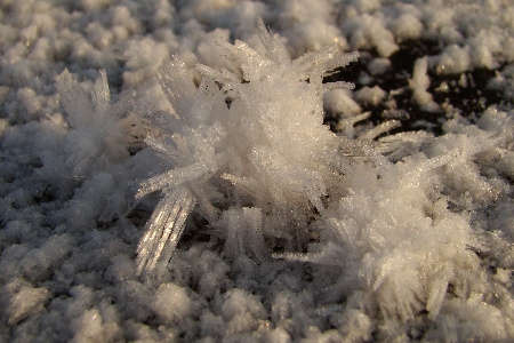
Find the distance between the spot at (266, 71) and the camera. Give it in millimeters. 110 millimeters.
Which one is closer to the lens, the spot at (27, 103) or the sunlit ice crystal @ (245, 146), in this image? The sunlit ice crystal @ (245, 146).
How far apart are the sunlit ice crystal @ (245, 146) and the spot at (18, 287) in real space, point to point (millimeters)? 37 millimeters.
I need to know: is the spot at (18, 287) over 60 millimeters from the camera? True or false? True.
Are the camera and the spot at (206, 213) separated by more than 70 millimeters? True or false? True.
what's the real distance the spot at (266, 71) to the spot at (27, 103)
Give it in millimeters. 51 millimeters.
